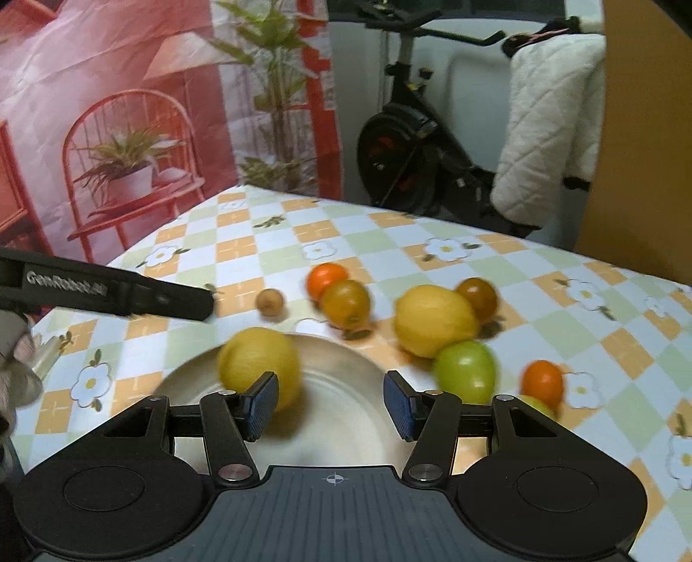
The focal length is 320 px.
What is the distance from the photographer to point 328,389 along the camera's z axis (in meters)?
0.229

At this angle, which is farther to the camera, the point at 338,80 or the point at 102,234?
the point at 338,80

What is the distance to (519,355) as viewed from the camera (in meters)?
0.238

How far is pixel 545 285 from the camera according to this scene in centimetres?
30.3

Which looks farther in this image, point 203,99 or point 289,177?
point 289,177

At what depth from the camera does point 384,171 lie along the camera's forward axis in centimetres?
127.3

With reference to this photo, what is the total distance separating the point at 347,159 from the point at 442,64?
2.166 ft

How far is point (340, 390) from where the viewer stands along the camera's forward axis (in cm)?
22.6

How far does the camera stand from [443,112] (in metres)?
1.182

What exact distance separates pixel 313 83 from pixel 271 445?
107.5cm

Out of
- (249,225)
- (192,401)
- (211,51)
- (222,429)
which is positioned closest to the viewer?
(222,429)

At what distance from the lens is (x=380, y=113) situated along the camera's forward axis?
44.80 inches

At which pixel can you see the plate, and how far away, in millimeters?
[346,389], 226 millimeters

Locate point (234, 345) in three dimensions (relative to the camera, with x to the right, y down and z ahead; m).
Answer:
(-0.063, 0.027, 0.199)

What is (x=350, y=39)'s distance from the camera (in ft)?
3.662

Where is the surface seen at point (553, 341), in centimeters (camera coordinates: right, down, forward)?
(19.9, 3.5, 24.2)

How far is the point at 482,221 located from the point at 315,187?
59.6 centimetres

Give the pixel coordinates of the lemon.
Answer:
[258, 368]
